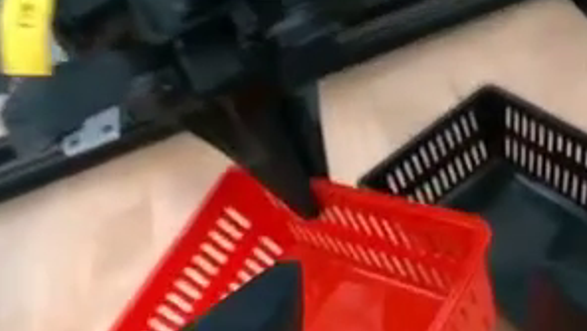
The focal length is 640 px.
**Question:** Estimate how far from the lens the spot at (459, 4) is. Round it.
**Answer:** 54 cm

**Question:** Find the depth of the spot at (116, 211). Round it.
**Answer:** 52 cm

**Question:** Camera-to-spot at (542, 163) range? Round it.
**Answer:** 39 cm

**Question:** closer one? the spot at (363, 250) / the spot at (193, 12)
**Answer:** the spot at (193, 12)

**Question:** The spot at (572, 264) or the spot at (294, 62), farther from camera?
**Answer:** the spot at (572, 264)

